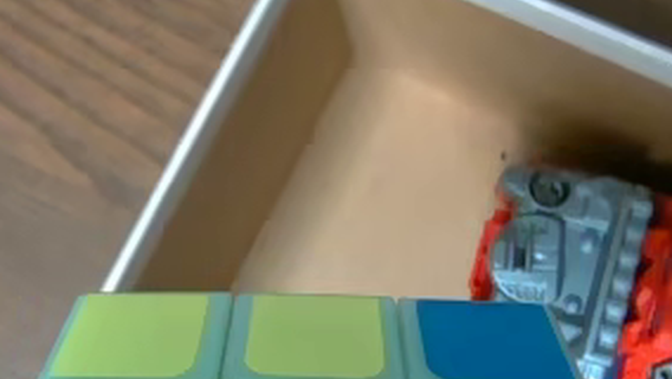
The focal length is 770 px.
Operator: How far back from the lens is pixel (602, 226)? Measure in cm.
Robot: Approx. 20.7 cm.
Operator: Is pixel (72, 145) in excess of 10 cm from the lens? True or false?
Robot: True.
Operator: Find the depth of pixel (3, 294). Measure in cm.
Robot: Approx. 29.0 cm.
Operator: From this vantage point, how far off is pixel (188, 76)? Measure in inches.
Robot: Approx. 11.6 in.
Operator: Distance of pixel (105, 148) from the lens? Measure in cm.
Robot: Approx. 29.5 cm.
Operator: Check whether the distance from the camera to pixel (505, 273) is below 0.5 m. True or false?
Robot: True.
